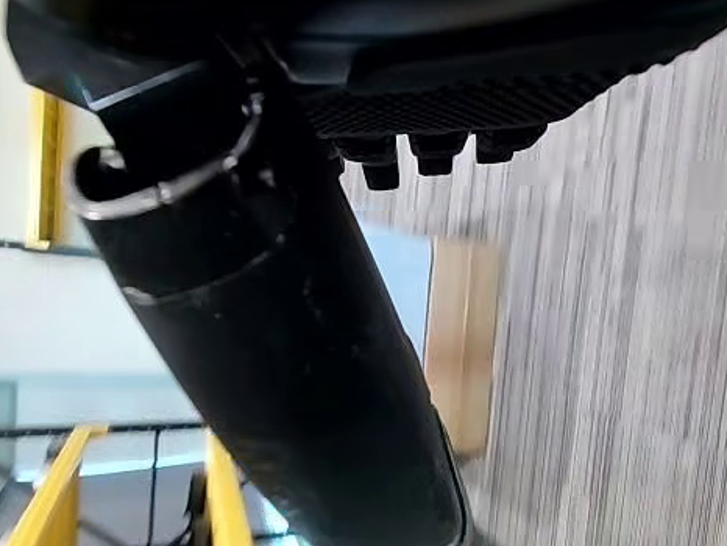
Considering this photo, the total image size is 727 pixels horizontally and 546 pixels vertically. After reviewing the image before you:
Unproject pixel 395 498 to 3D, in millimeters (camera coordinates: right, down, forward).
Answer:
(6, 39, 80)

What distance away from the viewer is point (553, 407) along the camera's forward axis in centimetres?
86.5

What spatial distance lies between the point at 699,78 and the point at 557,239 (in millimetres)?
330

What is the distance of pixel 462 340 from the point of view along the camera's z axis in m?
1.017

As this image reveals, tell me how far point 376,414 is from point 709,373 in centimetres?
71.7

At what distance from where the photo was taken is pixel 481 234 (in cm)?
114.5

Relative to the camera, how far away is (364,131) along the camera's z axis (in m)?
0.078

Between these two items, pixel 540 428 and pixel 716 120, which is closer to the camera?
pixel 716 120

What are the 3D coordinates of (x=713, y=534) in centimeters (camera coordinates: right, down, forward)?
(45.8, 34.1, 57.5)

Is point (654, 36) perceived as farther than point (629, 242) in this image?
No

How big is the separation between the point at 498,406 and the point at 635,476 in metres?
0.348

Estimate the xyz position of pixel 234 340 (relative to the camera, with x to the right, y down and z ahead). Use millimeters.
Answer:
(-17, 9, 62)

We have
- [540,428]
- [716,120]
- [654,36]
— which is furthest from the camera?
[540,428]

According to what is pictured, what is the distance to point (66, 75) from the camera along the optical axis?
0.055 metres

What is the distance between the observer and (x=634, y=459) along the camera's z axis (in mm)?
696

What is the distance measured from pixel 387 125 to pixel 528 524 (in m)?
1.024

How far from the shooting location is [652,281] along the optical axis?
27.61 inches

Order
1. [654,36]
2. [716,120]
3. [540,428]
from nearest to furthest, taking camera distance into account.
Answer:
[654,36] → [716,120] → [540,428]

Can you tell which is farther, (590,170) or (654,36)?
(590,170)

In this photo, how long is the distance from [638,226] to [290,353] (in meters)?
0.808

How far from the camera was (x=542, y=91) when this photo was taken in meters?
0.065

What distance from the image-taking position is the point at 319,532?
0.265 ft

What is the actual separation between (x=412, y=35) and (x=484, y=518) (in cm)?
116.2
